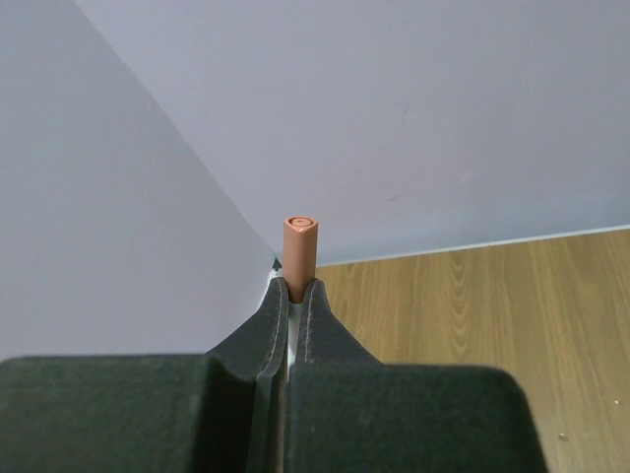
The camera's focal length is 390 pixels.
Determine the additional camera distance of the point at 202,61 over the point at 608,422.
134mm
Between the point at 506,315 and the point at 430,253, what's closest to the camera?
the point at 506,315
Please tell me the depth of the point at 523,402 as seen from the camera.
32mm
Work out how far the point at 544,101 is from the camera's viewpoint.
425mm
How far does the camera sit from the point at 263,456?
69mm
